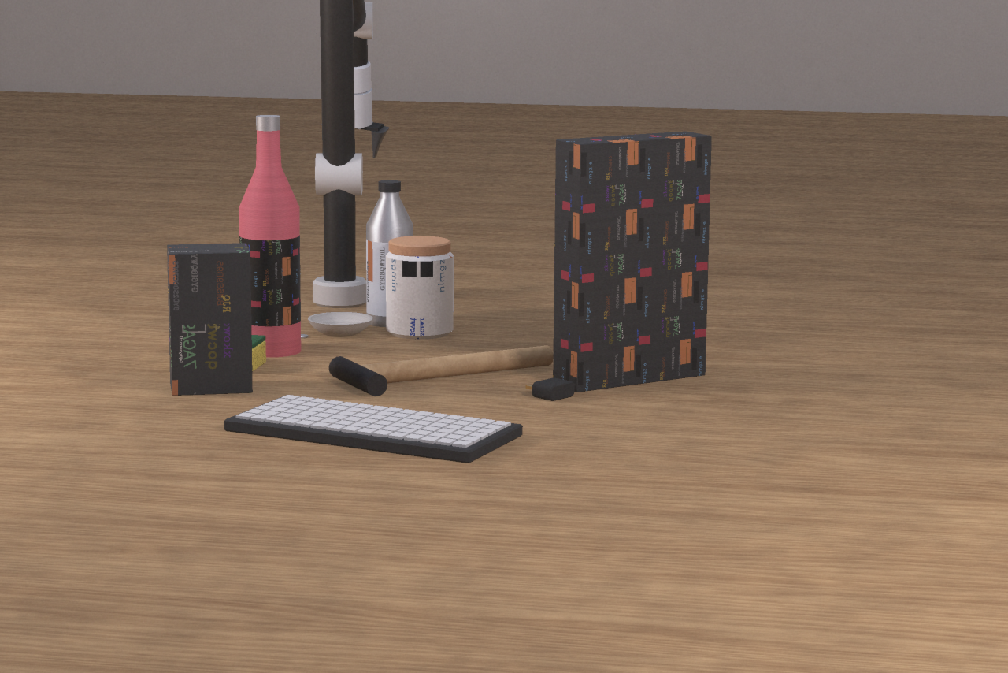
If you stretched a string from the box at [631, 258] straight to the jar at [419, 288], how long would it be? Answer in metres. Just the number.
0.37
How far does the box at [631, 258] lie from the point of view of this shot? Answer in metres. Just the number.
2.65
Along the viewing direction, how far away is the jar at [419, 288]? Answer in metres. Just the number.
2.92
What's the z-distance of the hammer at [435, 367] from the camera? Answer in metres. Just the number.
2.70
